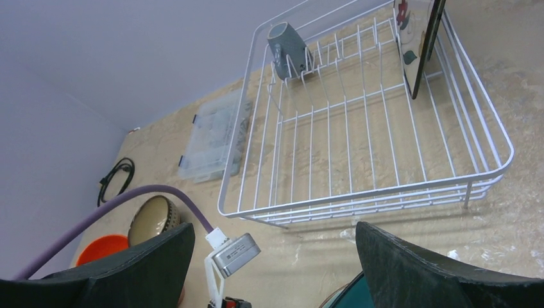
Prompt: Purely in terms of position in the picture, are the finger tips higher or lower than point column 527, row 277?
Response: In the picture, the finger tips appear higher than point column 527, row 277.

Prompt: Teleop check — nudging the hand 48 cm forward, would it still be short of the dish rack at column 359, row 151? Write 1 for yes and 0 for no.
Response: 0

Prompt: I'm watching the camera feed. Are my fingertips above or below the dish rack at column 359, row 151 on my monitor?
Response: The fingertips appear below the dish rack at column 359, row 151 in the 2D image.

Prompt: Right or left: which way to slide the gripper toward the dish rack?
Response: From the hand's current position, the dish rack is to the right.

